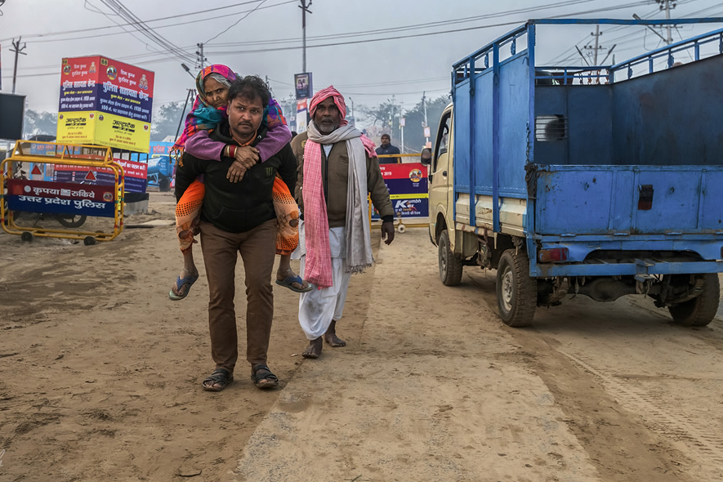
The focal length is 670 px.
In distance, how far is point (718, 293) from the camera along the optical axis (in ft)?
18.4

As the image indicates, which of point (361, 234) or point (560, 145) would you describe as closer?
point (361, 234)

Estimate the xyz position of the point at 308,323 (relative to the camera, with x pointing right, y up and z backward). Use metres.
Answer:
(-0.37, -0.58, -4.69)

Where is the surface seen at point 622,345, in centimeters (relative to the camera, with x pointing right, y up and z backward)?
(199, -80, -514)

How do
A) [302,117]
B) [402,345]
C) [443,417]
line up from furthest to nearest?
[302,117]
[402,345]
[443,417]

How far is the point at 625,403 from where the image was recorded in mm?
3732

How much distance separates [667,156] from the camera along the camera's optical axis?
6.76 meters

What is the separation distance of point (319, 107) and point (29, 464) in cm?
289

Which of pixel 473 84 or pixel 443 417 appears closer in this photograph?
pixel 443 417

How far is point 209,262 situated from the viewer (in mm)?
3793

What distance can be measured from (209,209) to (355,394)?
134 centimetres

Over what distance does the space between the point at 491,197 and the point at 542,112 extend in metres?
2.38

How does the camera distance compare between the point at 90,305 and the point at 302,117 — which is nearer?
the point at 90,305

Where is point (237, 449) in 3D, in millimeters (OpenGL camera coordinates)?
(-556, -934, -2999)

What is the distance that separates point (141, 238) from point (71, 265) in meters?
3.10

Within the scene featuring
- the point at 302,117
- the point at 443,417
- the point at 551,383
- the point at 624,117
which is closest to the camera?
the point at 443,417

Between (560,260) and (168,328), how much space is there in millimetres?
3230

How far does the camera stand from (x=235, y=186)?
369 cm

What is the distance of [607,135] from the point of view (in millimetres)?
8134

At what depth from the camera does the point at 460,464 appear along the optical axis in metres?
2.89

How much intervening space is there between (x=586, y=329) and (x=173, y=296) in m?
3.57

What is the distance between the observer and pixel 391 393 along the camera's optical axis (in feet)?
12.7

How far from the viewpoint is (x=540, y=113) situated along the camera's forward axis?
26.5 ft
